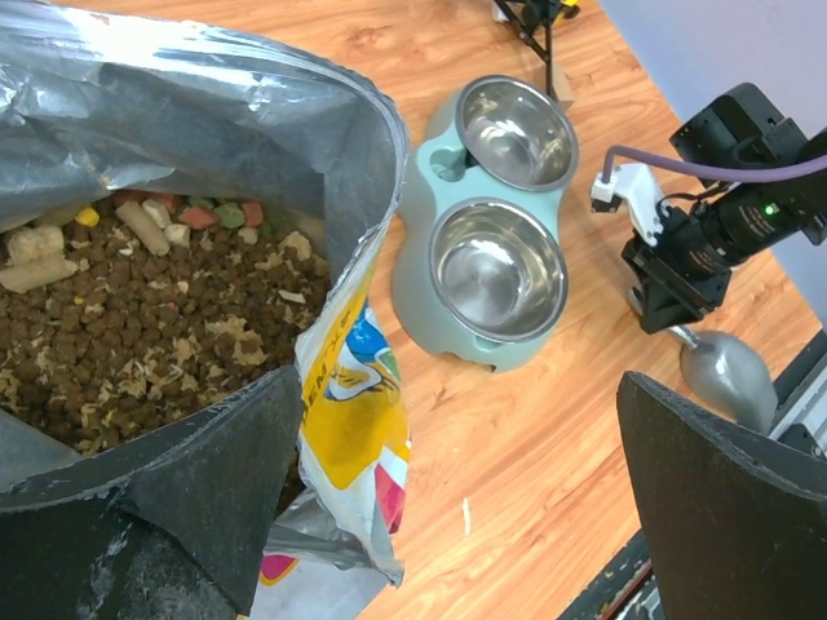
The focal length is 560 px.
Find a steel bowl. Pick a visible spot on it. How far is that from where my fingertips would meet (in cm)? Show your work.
Where the fingertips would meet: at (458, 381), depth ≈ 14.9 cm
Steel bowl: at (496, 258), depth ≈ 52.9 cm
Forward = object depth - fingertip depth = 52.9 - 14.9 = 38.0 cm
Right of the fingertips ≈ 3.3 cm
Down from the fingertips ≈ -7.1 cm
Total distance = √(forward² + right² + down²) = √(38.0² + 3.3² + (-7.1)²) = 38.8 cm
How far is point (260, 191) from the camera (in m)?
0.261
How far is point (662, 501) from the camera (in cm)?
11.7
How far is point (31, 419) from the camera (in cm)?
23.4
